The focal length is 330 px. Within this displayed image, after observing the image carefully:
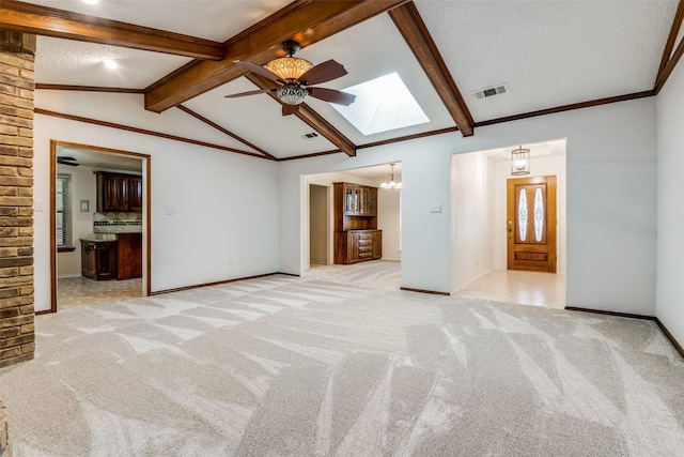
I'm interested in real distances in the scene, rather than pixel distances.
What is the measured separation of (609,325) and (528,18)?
10.3ft

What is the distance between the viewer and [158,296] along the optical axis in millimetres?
4902

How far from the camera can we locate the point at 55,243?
4.06 meters

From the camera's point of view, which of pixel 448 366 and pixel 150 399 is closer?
pixel 150 399

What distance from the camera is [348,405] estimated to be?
2018 mm

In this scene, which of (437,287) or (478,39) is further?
(437,287)

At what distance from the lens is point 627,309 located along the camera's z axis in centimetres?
380

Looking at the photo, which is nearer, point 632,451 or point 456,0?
point 632,451

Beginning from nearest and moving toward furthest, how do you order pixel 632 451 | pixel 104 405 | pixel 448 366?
pixel 632 451
pixel 104 405
pixel 448 366

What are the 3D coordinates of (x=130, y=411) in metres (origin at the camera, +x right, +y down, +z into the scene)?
(-1.24, 1.08, 1.96)

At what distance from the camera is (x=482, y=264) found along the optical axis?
22.9 feet

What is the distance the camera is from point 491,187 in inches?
303

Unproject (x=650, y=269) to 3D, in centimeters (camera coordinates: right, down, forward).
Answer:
(341, 45, 368)

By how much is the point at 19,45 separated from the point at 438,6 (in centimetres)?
340

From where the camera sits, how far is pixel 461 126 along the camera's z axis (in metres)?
4.50

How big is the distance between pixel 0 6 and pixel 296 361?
11.2ft

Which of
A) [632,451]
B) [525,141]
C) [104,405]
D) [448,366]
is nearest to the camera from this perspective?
[632,451]

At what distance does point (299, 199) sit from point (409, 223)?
2.47 m

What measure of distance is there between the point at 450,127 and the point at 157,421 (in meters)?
4.70

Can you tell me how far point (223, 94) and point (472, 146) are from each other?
359cm

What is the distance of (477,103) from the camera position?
4191 millimetres

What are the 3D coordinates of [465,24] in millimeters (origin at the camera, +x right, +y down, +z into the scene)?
(1105, -1828, 2973)

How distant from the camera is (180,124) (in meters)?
5.30
